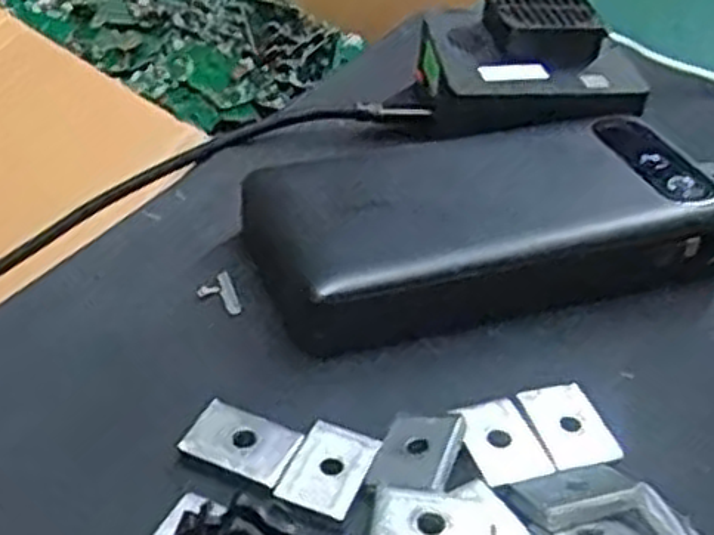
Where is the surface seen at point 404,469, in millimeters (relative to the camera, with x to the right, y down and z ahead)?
(12, 51, 249)

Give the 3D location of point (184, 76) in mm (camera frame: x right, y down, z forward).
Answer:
(-159, -176, 899)

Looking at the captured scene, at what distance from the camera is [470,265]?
11.53 inches

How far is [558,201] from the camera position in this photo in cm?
32.1

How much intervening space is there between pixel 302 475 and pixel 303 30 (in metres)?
0.77

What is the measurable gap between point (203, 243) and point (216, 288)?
0.080 ft

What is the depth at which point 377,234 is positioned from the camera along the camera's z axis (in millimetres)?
299

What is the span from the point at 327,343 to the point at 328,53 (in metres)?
0.70

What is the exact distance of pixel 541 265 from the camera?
305 mm

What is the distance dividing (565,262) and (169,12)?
0.75 meters

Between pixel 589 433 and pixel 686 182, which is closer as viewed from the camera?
pixel 589 433

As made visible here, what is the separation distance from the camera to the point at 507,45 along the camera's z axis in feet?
1.26

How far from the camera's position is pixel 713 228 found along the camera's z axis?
32.6 centimetres

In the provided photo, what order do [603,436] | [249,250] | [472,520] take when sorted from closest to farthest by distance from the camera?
[472,520] < [603,436] < [249,250]

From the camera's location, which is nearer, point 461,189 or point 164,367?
point 164,367

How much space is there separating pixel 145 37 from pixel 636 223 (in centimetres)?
67.1

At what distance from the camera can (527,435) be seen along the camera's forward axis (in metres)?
0.27

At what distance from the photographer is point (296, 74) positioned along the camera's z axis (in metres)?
0.92

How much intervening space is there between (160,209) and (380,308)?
0.332 feet

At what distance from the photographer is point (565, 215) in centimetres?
31.5

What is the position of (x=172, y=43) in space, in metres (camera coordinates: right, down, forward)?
(-0.177, -0.214, 0.934)

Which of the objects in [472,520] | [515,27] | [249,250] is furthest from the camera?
[515,27]

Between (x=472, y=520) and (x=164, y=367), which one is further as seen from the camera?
(x=164, y=367)
